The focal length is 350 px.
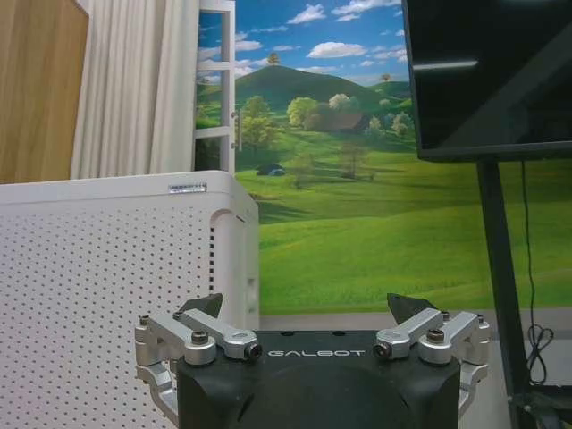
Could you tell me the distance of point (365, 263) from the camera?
3.510 feet

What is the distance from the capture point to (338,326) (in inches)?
40.94

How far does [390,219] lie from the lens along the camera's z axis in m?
1.083

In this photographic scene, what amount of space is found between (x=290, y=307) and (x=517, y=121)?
77.3cm

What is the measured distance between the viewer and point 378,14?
4.004 feet

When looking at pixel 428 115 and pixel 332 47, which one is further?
pixel 332 47

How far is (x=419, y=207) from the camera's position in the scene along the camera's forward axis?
1.077 metres

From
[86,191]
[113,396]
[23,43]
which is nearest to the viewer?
[113,396]

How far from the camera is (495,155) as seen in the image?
850 mm

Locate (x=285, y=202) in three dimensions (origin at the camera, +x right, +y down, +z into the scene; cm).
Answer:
(-0.4, -5.6, 114.0)

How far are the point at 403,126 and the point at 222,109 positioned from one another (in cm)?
61.9

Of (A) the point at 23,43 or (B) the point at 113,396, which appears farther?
(A) the point at 23,43

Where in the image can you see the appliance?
(117,287)

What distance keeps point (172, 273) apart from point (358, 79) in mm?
925

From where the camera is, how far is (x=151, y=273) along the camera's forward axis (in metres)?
0.605

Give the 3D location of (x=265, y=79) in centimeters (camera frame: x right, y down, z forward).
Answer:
(-7.3, -49.2, 123.4)

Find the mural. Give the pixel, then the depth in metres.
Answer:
(357,196), 1.111 metres

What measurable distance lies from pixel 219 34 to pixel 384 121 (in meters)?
0.695

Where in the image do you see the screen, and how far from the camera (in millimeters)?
(492, 71), 854 millimeters

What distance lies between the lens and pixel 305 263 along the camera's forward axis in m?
1.096
